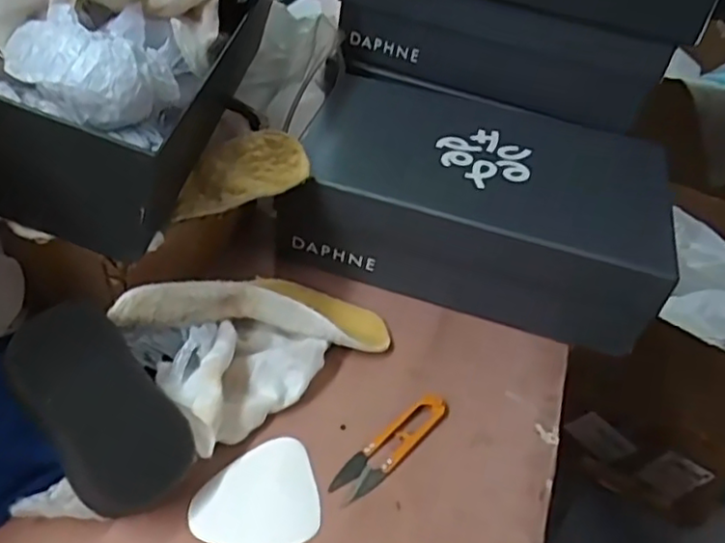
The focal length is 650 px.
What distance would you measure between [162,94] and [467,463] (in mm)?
303

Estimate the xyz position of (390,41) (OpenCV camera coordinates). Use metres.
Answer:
(0.027, -0.221, 0.619)

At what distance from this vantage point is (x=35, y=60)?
31.3 cm

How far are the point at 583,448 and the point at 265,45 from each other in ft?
3.063

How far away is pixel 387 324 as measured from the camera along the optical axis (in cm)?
52.6

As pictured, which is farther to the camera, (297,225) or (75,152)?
(297,225)

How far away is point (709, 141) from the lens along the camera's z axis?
4.274 ft

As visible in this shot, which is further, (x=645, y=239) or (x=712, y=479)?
(x=712, y=479)

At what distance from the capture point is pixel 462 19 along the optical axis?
57.7 centimetres

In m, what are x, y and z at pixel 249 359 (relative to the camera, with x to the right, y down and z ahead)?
(-0.081, 0.062, 0.463)

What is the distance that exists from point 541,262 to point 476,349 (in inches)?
3.47

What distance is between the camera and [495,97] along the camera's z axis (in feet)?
2.012

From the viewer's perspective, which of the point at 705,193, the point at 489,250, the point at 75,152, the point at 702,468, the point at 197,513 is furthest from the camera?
the point at 705,193

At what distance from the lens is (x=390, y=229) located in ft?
1.652

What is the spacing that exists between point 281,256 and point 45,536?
27.6cm

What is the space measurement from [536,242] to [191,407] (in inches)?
10.45

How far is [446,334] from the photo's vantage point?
1.761 feet

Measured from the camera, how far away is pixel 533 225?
0.482 m

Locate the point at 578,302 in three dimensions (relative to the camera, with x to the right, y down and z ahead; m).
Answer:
(0.160, 0.022, 0.504)

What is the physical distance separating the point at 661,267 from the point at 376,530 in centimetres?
26.0

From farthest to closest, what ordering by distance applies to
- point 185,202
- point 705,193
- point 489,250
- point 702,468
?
point 705,193
point 702,468
point 489,250
point 185,202

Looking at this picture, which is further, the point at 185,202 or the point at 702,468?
the point at 702,468

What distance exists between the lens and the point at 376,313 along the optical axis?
0.532 m
